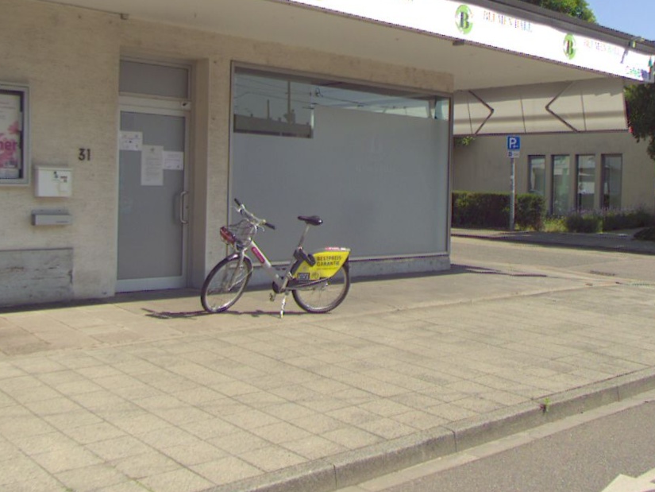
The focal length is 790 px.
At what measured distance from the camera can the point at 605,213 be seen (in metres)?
24.6

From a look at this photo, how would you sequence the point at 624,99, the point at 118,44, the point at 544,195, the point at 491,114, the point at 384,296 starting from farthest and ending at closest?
the point at 544,195 > the point at 624,99 > the point at 491,114 > the point at 384,296 > the point at 118,44

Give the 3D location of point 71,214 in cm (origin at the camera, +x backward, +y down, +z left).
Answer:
(-861, -34, 283)

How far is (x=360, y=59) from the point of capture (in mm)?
11025

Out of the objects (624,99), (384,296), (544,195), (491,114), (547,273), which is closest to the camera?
(384,296)

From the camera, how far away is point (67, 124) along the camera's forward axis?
335 inches

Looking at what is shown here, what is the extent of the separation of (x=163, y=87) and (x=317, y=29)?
1.93 metres

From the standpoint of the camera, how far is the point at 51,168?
321 inches

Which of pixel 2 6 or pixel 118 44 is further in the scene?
pixel 118 44

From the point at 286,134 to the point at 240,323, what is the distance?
3314mm

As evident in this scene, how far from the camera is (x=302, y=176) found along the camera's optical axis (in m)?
10.5

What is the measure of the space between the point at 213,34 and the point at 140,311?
11.3 feet

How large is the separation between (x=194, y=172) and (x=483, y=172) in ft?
75.2

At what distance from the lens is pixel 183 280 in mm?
7690

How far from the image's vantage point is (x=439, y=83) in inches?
554

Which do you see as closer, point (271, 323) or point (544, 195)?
point (271, 323)

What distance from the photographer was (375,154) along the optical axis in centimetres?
1137

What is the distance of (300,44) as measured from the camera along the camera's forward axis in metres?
10.2

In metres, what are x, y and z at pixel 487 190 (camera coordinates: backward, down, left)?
(-25.04, -1.69, -5.03)

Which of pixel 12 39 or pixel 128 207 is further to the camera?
pixel 128 207

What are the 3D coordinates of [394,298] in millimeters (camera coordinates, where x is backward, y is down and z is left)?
(-9566, 600, -802)

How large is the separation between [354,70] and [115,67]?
11.7 feet

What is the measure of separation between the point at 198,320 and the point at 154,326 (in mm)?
449
